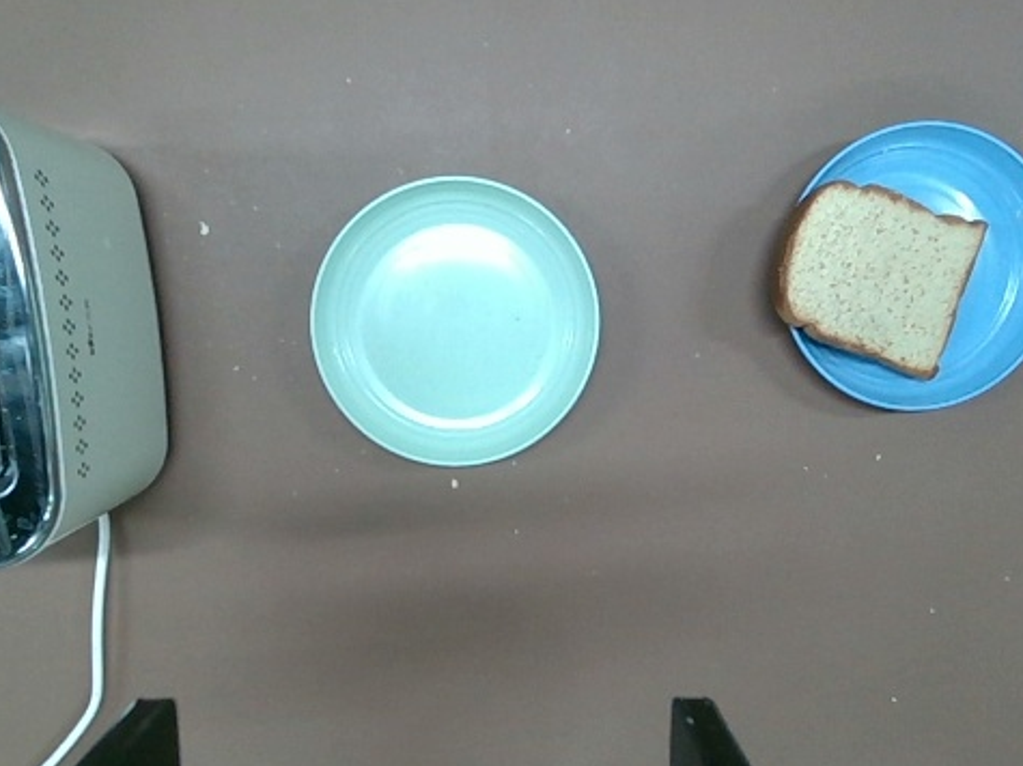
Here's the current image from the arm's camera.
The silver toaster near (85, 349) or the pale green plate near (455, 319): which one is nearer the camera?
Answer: The silver toaster
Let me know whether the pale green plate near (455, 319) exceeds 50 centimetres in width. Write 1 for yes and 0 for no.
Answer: 0
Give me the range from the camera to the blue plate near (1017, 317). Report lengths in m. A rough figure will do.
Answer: 0.58 metres
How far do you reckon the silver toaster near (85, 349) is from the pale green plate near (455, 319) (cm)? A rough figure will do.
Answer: 24 centimetres
